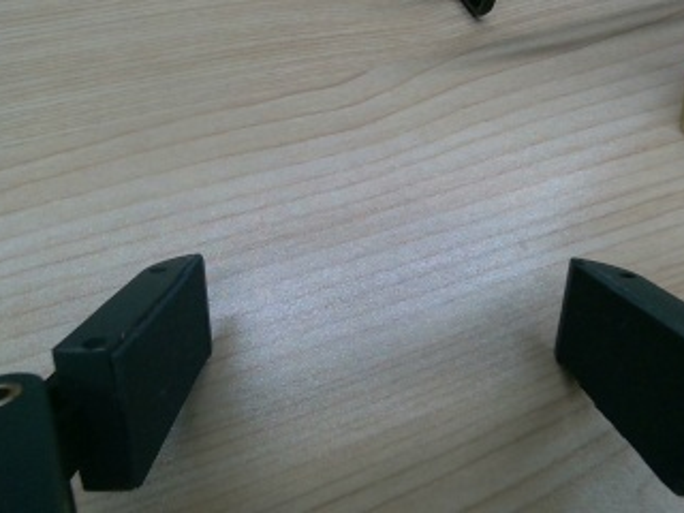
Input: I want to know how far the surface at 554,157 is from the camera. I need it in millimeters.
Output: around 130 mm
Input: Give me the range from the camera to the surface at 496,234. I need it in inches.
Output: around 4.6 in
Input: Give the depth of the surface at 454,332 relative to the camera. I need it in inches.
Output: around 4.1 in
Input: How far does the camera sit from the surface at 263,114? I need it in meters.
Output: around 0.136 m
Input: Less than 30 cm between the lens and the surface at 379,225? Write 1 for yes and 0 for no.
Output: 1
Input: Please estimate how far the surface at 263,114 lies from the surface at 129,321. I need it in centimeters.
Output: around 8.7 cm
